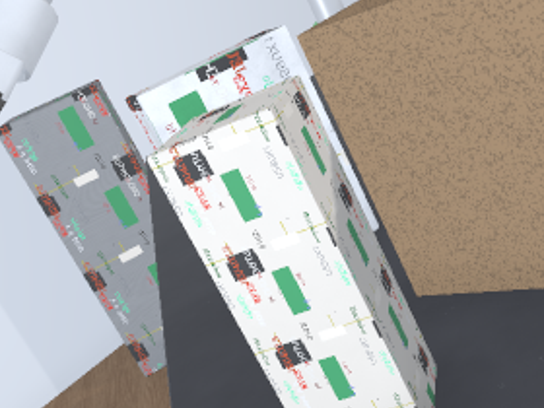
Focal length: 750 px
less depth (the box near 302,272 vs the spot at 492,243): box near 302,272
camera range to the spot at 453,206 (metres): 0.51
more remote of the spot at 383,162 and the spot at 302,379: spot at 383,162
